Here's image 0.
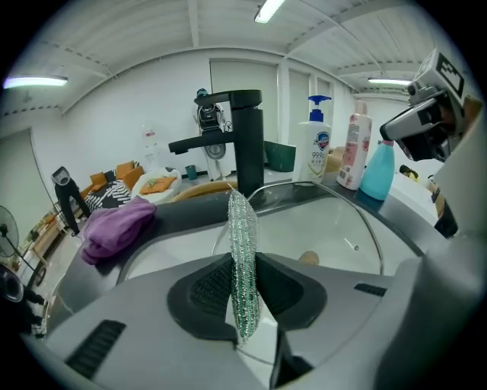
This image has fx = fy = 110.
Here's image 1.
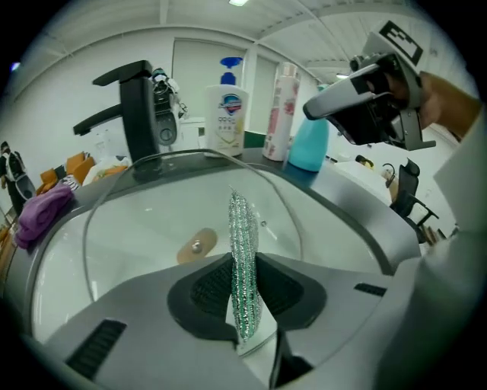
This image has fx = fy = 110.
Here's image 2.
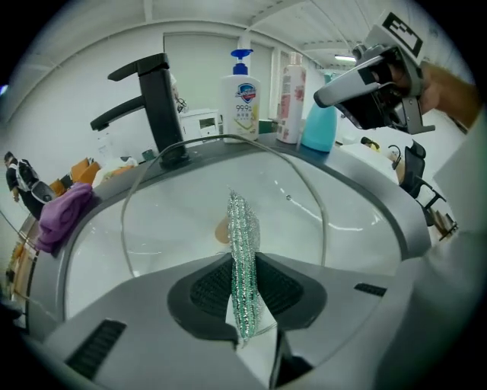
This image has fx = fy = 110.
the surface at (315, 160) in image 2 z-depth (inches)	7.9
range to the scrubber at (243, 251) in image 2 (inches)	3.8
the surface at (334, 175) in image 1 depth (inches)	9.2
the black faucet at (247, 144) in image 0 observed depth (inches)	6.4
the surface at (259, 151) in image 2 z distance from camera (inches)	9.3
